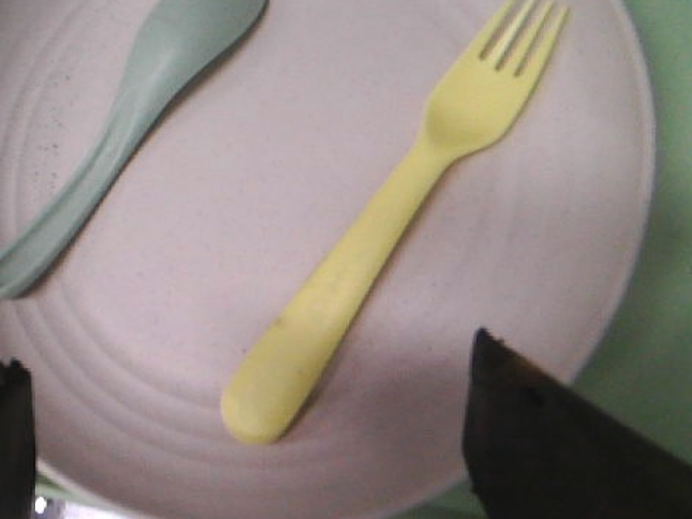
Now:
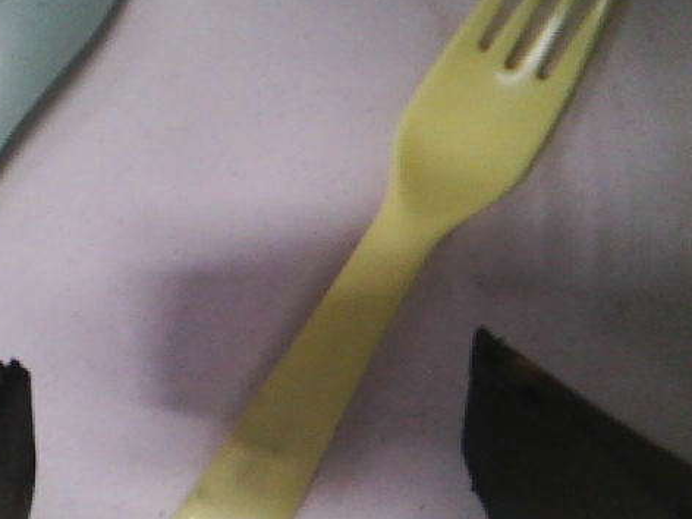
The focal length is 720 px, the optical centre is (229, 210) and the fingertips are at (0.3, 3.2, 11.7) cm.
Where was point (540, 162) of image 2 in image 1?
[516, 126]
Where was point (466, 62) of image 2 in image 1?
[471, 65]
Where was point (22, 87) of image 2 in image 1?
[188, 66]
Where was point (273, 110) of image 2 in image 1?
[347, 92]
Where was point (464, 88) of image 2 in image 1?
[468, 80]
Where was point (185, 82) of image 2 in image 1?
[291, 73]
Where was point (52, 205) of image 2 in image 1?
[193, 144]
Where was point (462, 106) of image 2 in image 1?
[467, 87]
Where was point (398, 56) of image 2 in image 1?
[428, 64]
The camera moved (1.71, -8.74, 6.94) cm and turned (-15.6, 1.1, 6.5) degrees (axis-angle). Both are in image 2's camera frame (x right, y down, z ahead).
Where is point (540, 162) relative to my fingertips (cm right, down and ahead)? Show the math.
Same point in image 1: (516, 126)
Lens distortion: small
With the camera's turn undone = (516, 126) rotated by (15.6, -1.1, -6.5) degrees = (498, -118)
Disparity in y = -118 - 162 = -280 px
Pixels from centre = -118 - 210 = -328 px
Depth = (focal length * move down - pixels from centre * move ahead) / disparity = (720 * (-8.74) - (-328) * 6.94) / (-280) = (-6292.8 - (-2276.32)) / (-280) = -4016.48 / (-280) = 14.3 cm
Right of the camera = (x - centre x) * depth / focal length = (540 - 229) * 14.3 / 720 = 6.2 cm
Down from the camera = (y - centre y) * depth / focal length = (162 - 210) * 14.3 / 720 = -1.0 cm
Offset = (right, down, depth) - fingertips = (6.2, -1.0, 14.3) - (0.3, 3.2, 11.7) = (5.9, -4.2, 2.6) cm
Would the fingertips close on that exact spot? no
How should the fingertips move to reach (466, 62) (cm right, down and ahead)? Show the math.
Same point in image 1: (471, 65)
Lens distortion: small
With the camera's turn undone = (471, 65) rotated by (15.6, -1.1, -6.5) degrees = (449, -184)
Disparity in y = -184 - 62 = -246 px
Pixels from centre = -184 - 210 = -394 px
Depth = (focal length * move down - pixels from centre * move ahead) / disparity = (720 * (-8.74) - (-394) * 6.94) / (-246) = (-6292.8 - (-2734.36)) / (-246) = -3558.44 / (-246) = 14.5 cm
Right of the camera = (x - centre x) * depth / focal length = (466 - 229) * 14.5 / 720 = 4.8 cm
Down from the camera = (y - centre y) * depth / focal length = (62 - 210) * 14.5 / 720 = -3.0 cm
Offset = (right, down, depth) - fingertips = (4.8, -3.0, 14.5) - (0.3, 3.2, 11.7) = (4.5, -6.2, 2.8) cm
Would the fingertips close on that exact spot? no
